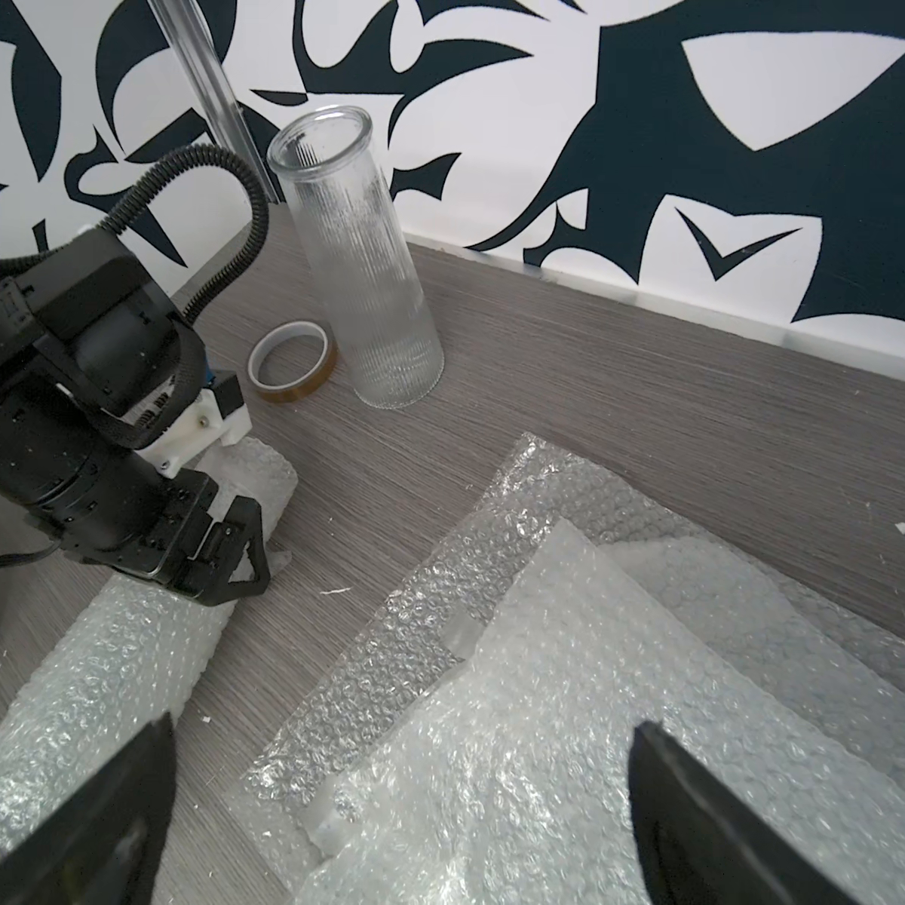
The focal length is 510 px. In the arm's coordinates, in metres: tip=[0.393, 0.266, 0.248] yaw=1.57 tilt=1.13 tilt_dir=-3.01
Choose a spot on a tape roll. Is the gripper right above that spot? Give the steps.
Tape roll: at (292, 391)
Spot straight below the gripper: (519, 826)
Offset right in the image: about -0.175 m
Offset up in the image: about 0.319 m
Image right, in the arm's axes = (cos(yaw), sin(yaw)) = (cos(1.57), sin(1.57)) = (0.001, 1.000)
Image up, in the arm's axes = (-sin(yaw), cos(yaw)) = (-1.000, 0.001)
Move = offset right * image right + offset up * image up = -0.175 * (0.001, 1.000) + 0.319 * (-1.000, 0.001) = (-0.319, -0.175) m
New position = tip + move = (0.393, 0.266) + (-0.319, -0.175) = (0.074, 0.091) m
Length of the move = sqrt((-0.319)^2 + (-0.175)^2) = 0.364 m
Lined up (within 0.02 m)? 0.364 >= 0.02, so no
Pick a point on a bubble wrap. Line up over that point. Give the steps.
Bubble wrap: at (121, 670)
Spot straight below the gripper: (519, 826)
Offset right in the image: about -0.220 m
Offset up in the image: about 0.068 m
Image right, in the arm's axes = (cos(yaw), sin(yaw)) = (cos(1.57), sin(1.57)) = (0.001, 1.000)
Image up, in the arm's axes = (-sin(yaw), cos(yaw)) = (-1.000, 0.001)
Move = offset right * image right + offset up * image up = -0.220 * (0.001, 1.000) + 0.068 * (-1.000, 0.001) = (-0.068, -0.220) m
New position = tip + move = (0.393, 0.266) + (-0.068, -0.220) = (0.325, 0.046) m
Length of the move = sqrt((-0.068)^2 + (-0.220)^2) = 0.230 m
Lined up before the move (within 0.02 m)? 0.230 >= 0.02, so no
